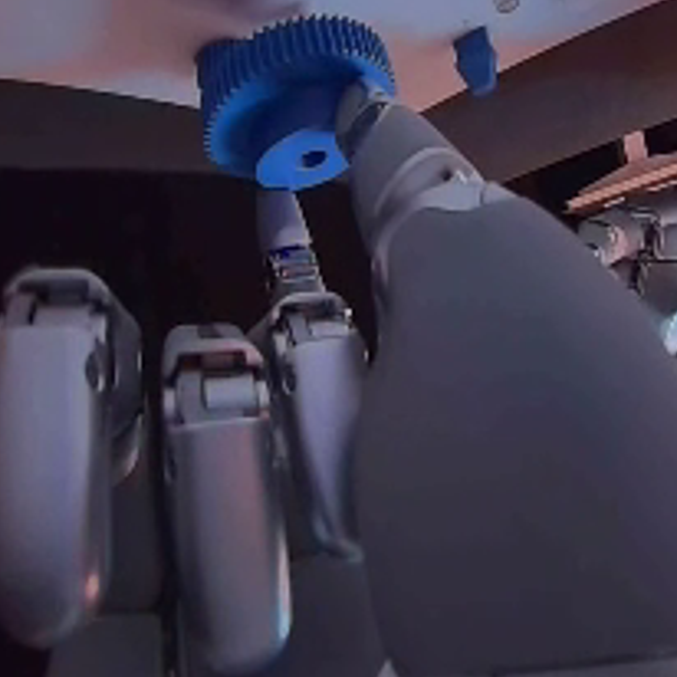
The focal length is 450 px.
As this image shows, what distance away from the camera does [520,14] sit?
18.2 cm

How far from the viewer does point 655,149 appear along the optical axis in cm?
132.0

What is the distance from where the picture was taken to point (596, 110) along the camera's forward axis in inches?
14.48

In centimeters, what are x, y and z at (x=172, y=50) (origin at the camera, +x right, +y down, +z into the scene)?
(-6.8, -8.8, 15.4)

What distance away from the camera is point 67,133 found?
190 millimetres

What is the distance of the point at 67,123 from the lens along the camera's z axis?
18.1 centimetres

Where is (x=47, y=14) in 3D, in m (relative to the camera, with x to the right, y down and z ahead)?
(-0.096, -0.078, 0.110)

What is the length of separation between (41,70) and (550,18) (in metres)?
0.24

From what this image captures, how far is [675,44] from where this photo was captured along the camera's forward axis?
23.3cm

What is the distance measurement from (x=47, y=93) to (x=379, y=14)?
5.71 inches

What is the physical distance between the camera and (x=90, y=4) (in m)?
0.12

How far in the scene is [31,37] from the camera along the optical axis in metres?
0.12

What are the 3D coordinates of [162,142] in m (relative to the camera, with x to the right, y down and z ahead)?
(-0.104, -0.088, 0.236)

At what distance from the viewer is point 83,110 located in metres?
0.17
